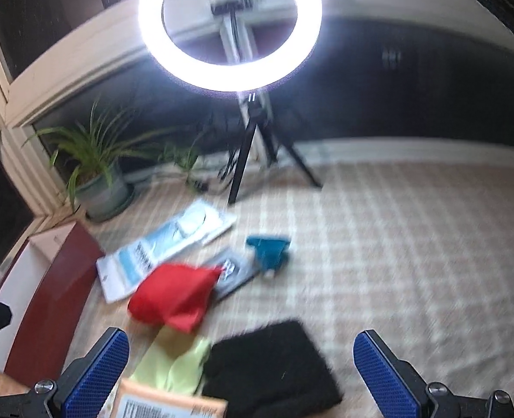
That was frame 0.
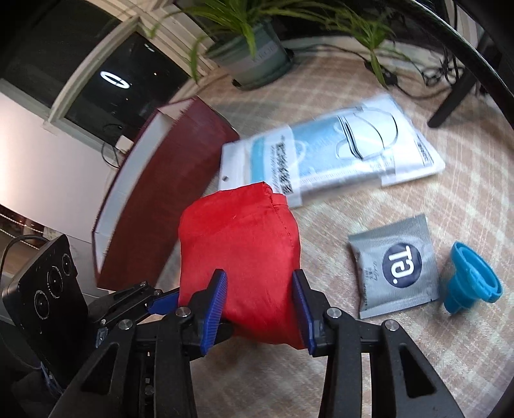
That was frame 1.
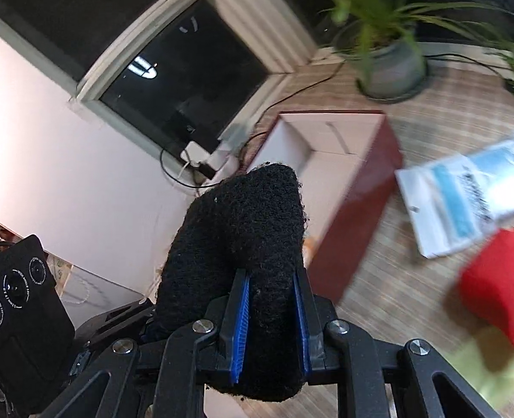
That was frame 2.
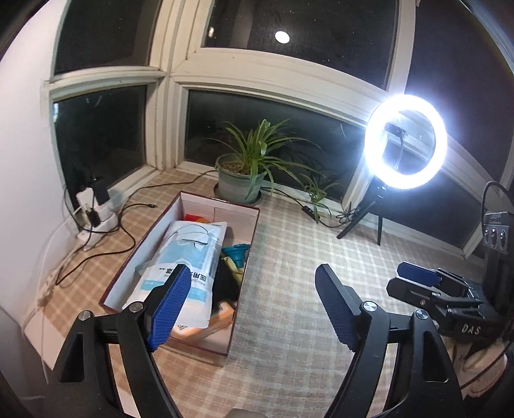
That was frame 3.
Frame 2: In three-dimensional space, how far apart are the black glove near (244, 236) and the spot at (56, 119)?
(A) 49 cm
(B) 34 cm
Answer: (A)
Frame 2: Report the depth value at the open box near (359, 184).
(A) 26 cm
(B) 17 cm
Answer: (A)
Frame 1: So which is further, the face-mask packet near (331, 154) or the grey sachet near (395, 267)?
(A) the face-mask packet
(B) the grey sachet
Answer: (A)
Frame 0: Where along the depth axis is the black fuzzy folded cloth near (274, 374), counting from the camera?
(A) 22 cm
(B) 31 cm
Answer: (A)
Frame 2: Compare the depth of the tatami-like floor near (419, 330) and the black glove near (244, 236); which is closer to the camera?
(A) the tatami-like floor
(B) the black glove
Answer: (B)
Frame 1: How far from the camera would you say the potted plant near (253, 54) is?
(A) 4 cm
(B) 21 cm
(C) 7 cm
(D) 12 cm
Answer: (B)
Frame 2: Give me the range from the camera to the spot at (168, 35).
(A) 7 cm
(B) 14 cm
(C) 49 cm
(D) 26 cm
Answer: (C)
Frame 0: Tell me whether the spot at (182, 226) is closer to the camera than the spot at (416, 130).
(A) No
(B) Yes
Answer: (B)
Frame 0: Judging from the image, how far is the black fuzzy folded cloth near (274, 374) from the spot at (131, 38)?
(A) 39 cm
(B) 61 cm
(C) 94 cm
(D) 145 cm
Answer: (B)
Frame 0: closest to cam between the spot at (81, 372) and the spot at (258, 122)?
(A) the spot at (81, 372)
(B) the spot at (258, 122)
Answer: (A)
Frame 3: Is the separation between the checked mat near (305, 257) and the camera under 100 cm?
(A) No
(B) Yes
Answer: (B)
